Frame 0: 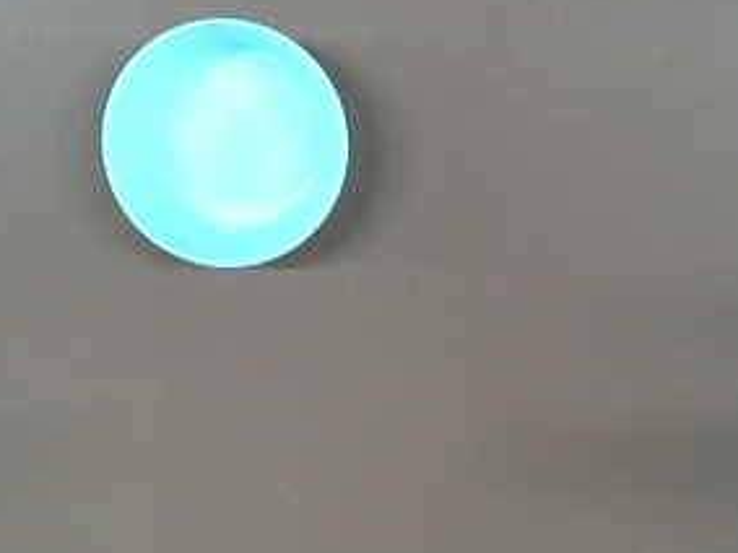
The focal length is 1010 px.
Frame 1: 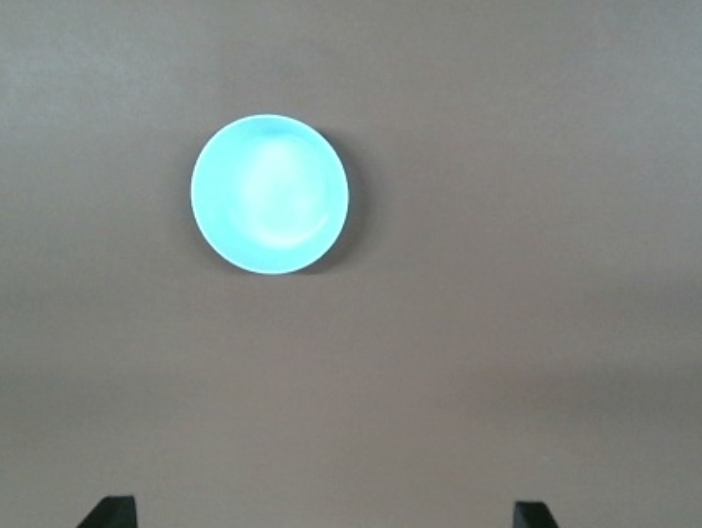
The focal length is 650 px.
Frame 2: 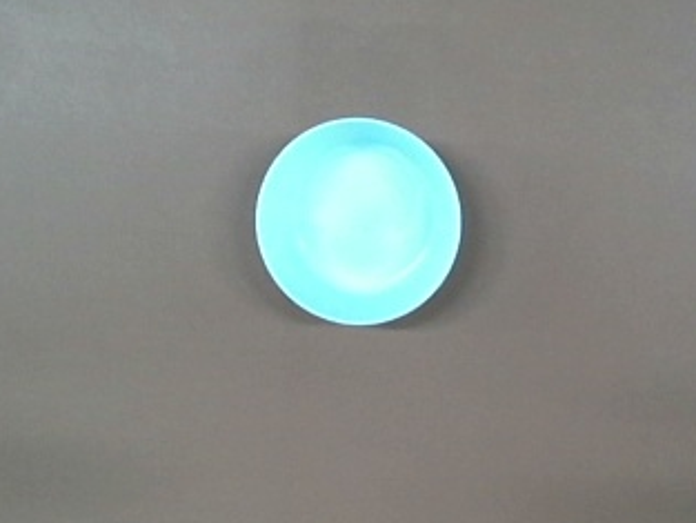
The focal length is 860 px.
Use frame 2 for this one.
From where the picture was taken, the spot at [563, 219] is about 53.4 centimetres away.
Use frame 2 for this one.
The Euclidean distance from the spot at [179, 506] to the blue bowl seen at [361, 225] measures 22.8 centimetres.
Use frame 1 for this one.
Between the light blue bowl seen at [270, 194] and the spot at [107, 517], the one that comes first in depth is the spot at [107, 517].
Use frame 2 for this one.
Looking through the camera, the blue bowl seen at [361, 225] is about 54.6 centimetres away.
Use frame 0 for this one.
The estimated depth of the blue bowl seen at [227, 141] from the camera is 52.5 centimetres.
